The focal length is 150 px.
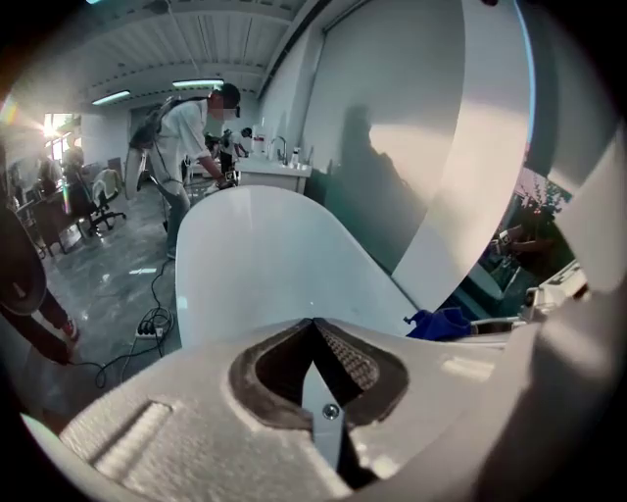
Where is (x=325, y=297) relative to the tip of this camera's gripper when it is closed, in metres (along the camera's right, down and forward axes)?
(0.058, 0.196, 0.619)

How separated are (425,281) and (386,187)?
1.585ft

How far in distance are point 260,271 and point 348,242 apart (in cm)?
49.8

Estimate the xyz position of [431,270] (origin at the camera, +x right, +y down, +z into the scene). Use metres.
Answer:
(0.385, 0.069, 0.401)

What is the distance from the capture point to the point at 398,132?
0.549 metres

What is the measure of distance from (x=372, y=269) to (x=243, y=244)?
1.995ft

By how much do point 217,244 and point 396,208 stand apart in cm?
81.8

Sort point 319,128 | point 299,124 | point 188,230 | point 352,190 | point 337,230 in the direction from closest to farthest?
point 188,230 < point 337,230 < point 352,190 < point 319,128 < point 299,124

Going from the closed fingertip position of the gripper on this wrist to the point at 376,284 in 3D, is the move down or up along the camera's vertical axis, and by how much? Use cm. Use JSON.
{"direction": "down", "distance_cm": 8.8}

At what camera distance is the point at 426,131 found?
0.432 metres

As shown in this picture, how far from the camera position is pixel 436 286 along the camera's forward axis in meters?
0.388

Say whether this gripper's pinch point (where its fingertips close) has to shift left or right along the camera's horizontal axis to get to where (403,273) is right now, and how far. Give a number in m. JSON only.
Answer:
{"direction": "right", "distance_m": 0.326}

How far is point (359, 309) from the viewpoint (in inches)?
23.25

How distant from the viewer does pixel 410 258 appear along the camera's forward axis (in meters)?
0.467

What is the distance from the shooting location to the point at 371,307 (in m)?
0.547

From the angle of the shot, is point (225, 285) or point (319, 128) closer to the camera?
point (225, 285)

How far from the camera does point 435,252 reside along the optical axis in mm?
387

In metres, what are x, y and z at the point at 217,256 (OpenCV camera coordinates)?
(-0.391, 0.032, 0.549)

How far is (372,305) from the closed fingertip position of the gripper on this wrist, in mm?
522

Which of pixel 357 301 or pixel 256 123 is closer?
pixel 357 301

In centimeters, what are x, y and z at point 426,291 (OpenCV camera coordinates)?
(38.4, 14.5, 41.6)

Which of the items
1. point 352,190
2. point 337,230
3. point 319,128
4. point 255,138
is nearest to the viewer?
point 337,230

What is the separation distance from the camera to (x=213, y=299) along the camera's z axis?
45.3 cm

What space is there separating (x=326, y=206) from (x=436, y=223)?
2.711ft

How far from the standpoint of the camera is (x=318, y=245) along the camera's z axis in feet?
2.577

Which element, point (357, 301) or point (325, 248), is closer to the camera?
point (357, 301)

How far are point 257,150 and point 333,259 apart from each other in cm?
239.6
